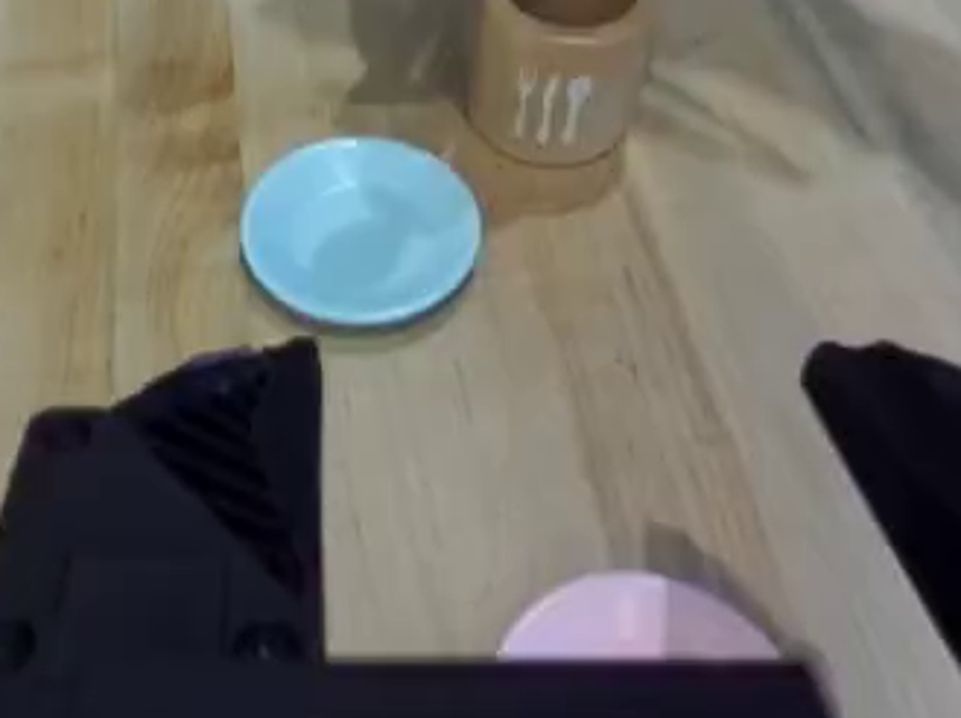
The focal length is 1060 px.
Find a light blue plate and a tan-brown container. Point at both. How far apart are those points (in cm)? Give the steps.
Light blue plate: at (363, 217), depth ≈ 36.4 cm
Tan-brown container: at (582, 86), depth ≈ 34.9 cm
Offset across the image ≈ 8.3 cm
Depth offset = 36.4 − 34.9 = 1.5 cm
Straight-line distance = √(offset across the image² + depth offset²) = √(8.3² + 1.5²) = 8.4 cm
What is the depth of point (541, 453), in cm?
31.3
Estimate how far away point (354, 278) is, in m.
0.35
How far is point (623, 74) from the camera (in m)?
0.35
